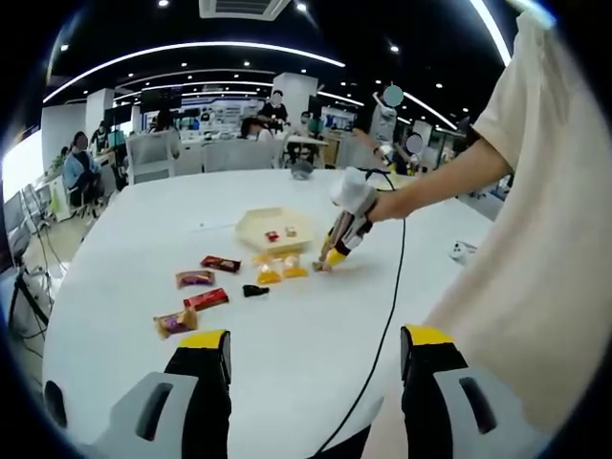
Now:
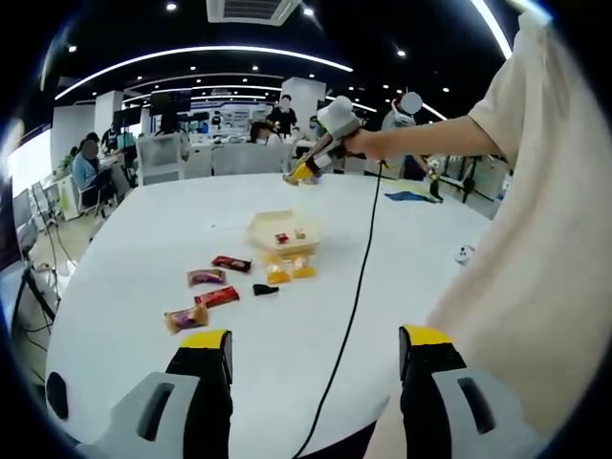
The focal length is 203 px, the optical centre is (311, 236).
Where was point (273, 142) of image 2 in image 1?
[263, 137]
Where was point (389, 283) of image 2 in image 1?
[383, 281]
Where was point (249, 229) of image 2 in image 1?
[238, 228]
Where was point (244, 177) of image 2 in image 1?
[234, 173]
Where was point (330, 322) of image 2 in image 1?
[322, 324]
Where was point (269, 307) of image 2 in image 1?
[260, 308]
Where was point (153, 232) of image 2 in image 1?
[142, 233]
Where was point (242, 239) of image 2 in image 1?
[231, 238]
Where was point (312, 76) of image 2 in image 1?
[304, 71]
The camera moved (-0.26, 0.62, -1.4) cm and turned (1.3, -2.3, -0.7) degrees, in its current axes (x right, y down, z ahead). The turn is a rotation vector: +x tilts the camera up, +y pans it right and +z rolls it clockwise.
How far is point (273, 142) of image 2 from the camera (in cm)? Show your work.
Same point in image 1: (263, 137)
Lens distortion: too large to triangulate
Estimated depth: about 214.5 cm
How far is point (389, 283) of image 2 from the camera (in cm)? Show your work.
Same point in image 1: (383, 281)
Lens distortion: too large to triangulate
Estimated depth: about 45.1 cm
